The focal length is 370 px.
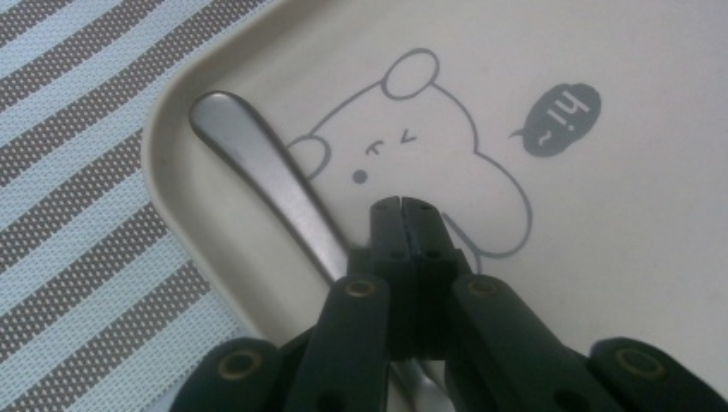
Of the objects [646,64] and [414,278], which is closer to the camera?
[414,278]

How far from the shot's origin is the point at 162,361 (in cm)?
10.7

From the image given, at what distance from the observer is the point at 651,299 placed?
0.112 metres

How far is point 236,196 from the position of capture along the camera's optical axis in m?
0.114

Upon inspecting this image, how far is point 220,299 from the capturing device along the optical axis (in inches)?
4.38

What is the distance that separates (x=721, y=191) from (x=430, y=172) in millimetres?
94

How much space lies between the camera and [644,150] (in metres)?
0.120

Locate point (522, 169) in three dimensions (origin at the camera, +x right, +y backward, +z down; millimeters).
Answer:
(50, -118, -12)

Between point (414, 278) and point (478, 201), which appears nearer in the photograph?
point (414, 278)

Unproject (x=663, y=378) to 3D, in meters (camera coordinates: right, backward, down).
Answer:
(0.043, -0.053, 0.025)

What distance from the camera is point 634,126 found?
4.79 inches

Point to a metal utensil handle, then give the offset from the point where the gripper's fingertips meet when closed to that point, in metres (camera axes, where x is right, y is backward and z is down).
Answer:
(258,162), offset (-0.042, -0.002, -0.021)

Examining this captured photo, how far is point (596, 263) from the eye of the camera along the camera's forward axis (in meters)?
0.114

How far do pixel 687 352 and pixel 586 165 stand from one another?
6.2cm

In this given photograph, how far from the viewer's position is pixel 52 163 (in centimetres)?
11.8

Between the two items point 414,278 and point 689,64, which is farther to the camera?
point 689,64

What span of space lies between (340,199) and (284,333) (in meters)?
0.042
